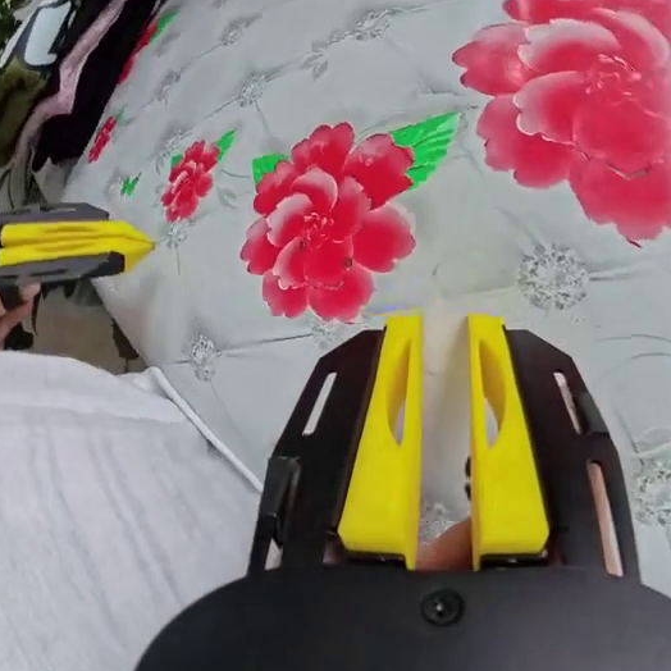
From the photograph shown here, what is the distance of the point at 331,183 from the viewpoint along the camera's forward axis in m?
0.227

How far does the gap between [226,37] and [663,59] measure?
0.428 m

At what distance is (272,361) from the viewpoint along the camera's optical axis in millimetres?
241

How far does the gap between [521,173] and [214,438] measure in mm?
271

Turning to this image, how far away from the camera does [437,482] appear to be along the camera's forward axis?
176 mm

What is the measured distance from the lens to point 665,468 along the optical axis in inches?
4.50

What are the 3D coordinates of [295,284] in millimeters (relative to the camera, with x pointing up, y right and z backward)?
(33, -27, -236)

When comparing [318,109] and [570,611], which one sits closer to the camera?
[570,611]

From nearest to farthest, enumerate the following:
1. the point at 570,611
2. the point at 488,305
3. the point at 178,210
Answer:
the point at 570,611, the point at 488,305, the point at 178,210

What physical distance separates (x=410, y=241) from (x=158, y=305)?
0.245 metres

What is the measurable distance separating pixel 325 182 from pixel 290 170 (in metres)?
0.038

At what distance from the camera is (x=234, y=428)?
0.847ft

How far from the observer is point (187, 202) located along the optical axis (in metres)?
0.315

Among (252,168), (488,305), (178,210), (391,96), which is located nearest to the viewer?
(488,305)

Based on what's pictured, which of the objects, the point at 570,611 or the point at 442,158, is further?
the point at 442,158

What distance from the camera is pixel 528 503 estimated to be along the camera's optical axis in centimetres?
5.7

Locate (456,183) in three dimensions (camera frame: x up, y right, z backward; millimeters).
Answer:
(85, 64, -180)

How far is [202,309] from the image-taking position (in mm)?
285

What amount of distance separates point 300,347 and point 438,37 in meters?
0.230

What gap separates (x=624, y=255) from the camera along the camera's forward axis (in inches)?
5.15

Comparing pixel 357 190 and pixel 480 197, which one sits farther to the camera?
pixel 357 190

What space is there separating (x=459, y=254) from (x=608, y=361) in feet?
0.310

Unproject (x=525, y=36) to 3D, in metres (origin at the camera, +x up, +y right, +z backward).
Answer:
(0.191, 0.106, -0.156)
